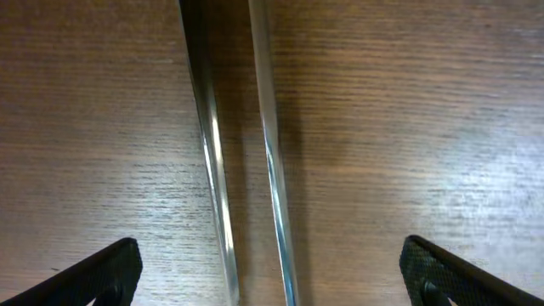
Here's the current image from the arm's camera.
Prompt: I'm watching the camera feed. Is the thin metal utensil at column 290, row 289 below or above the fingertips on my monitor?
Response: below

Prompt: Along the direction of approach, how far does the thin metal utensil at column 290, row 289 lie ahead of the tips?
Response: ~3.1 centimeters

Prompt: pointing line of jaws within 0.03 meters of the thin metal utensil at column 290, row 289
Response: no

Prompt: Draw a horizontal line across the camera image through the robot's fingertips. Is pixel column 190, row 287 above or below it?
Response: below

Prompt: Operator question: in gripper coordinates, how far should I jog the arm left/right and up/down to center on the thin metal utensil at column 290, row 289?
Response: right by 1.0 centimeters / down by 5.9 centimeters

